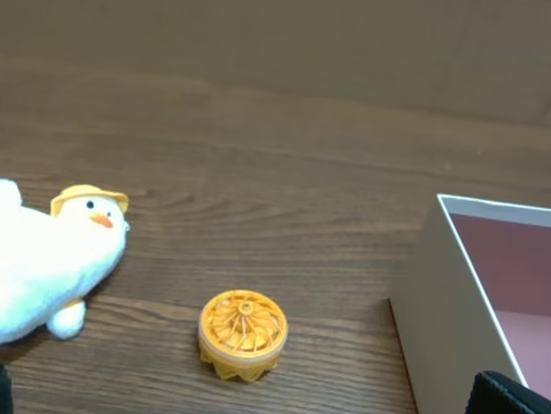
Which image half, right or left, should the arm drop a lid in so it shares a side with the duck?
Left.

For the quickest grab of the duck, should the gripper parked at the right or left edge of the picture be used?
Left.

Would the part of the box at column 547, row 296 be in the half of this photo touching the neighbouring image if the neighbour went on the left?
No.

